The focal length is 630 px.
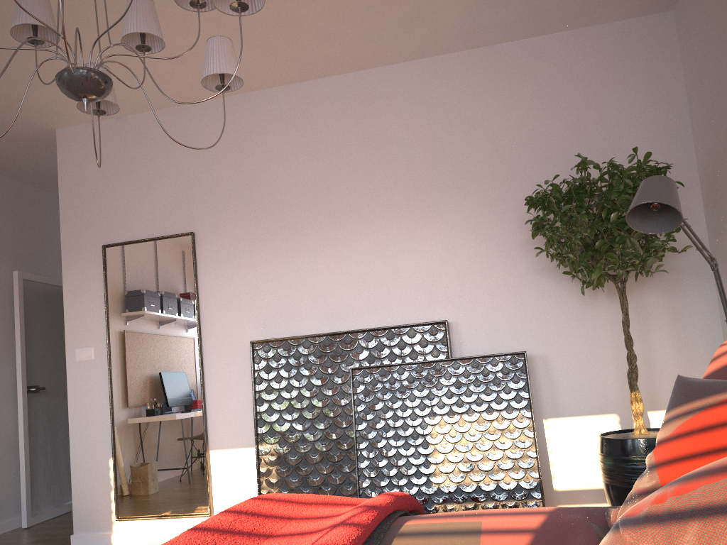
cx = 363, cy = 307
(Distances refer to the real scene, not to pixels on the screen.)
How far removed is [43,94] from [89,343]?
5.38 feet

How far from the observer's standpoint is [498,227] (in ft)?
12.4

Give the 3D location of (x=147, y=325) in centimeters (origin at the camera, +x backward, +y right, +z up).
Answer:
(-422, -145, -12)

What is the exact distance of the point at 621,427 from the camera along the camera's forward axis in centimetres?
355

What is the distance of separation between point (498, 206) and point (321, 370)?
1.47 m

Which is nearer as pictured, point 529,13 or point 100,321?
point 529,13

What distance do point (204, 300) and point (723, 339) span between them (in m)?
3.13

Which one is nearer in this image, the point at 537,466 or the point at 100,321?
the point at 537,466

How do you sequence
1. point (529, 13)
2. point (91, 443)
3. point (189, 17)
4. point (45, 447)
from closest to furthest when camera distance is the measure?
point (189, 17) < point (529, 13) < point (91, 443) < point (45, 447)

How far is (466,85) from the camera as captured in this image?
390cm

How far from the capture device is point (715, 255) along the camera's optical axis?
11.4 ft

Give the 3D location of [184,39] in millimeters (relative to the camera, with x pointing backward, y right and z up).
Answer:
(-3505, -1000, 1493)

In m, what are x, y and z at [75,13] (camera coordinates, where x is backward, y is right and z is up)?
(-3.18, -1.45, 1.49)

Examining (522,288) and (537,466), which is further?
(522,288)

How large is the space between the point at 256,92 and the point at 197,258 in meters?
1.18

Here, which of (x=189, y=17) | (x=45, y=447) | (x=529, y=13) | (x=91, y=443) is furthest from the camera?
(x=45, y=447)

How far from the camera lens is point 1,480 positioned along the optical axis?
4940mm

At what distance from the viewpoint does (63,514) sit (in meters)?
5.42

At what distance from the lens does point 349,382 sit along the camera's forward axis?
3.81 metres

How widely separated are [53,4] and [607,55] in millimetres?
3042

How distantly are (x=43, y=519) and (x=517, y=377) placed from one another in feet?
13.4

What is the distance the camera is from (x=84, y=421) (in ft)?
14.0

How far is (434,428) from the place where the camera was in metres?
3.57
